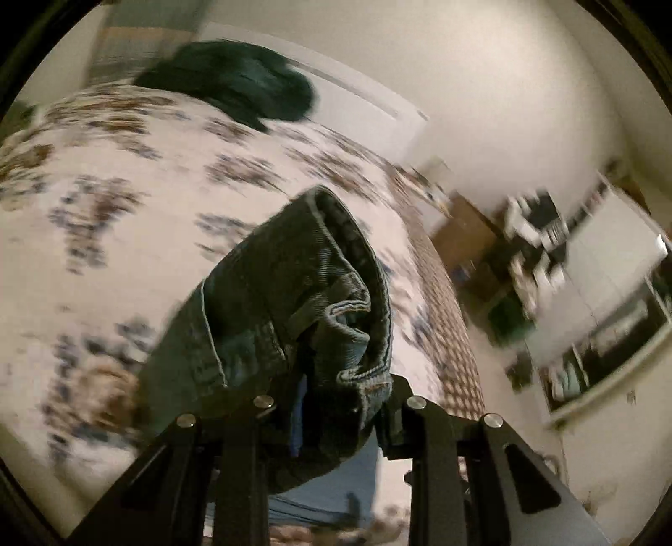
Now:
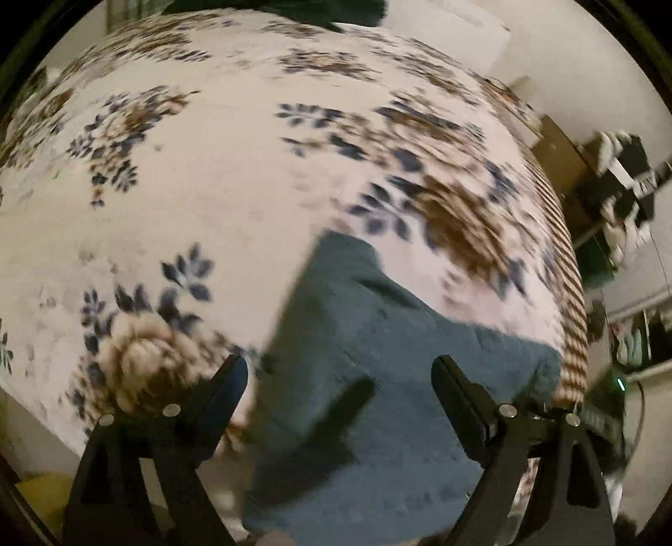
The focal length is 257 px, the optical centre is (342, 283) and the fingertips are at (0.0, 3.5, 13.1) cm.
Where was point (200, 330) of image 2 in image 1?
[140, 371]
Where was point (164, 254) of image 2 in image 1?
[119, 318]
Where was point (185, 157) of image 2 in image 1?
[135, 252]
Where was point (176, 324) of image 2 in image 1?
[125, 365]
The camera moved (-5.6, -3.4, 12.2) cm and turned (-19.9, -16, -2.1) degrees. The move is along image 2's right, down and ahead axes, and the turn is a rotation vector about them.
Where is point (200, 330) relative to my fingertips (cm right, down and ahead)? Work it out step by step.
Same point in image 1: (140, 371)
Lens distortion: too large to triangulate
Depth ≈ 17.8 cm
Right of the camera ≈ -11.3 cm
Down from the camera ≈ 3.7 cm
Offset = (right, down, depth) − fingertips = (-11.3, 3.7, 17.8) − (0.0, 3.5, 13.1) = (-11.3, 0.2, 4.7) cm
Would the fingertips close on that exact spot? no
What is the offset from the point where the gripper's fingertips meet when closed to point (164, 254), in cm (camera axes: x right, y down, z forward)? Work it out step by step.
Same point in image 1: (119, 318)
Lens distortion: too large to triangulate
Depth ≈ 18.5 cm
Right of the camera ≈ -15.7 cm
Down from the camera ≈ -2.6 cm
Offset = (right, down, depth) − fingertips = (-15.7, -2.6, 18.5) − (0.0, 3.5, 13.1) = (-15.7, -6.1, 5.4) cm
Would the fingertips close on that exact spot? no
